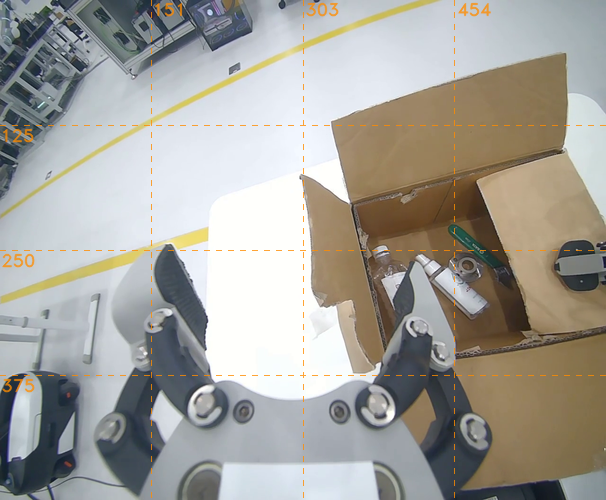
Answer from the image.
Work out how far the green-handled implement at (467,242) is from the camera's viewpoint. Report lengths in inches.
approx. 16.4 inches
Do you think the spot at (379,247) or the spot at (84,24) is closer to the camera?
the spot at (379,247)
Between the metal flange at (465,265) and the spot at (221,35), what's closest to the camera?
the metal flange at (465,265)
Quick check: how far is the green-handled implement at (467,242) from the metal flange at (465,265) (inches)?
approx. 1.7 inches
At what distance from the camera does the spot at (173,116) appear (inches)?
approx. 80.2 inches
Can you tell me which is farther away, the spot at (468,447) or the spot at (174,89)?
the spot at (174,89)
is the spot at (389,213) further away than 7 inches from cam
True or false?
true
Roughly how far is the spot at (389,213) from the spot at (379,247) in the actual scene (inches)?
approx. 3.1 inches
